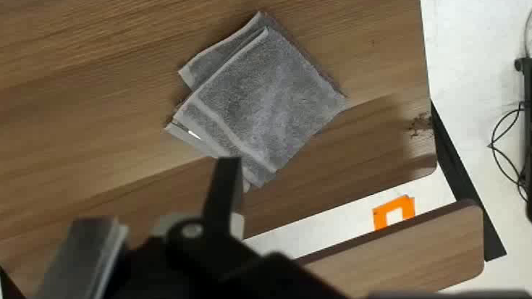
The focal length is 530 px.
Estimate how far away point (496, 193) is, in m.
1.876
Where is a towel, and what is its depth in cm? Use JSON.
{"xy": [265, 100], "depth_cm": 66.9}
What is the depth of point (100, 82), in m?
0.619
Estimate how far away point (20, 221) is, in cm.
68.9
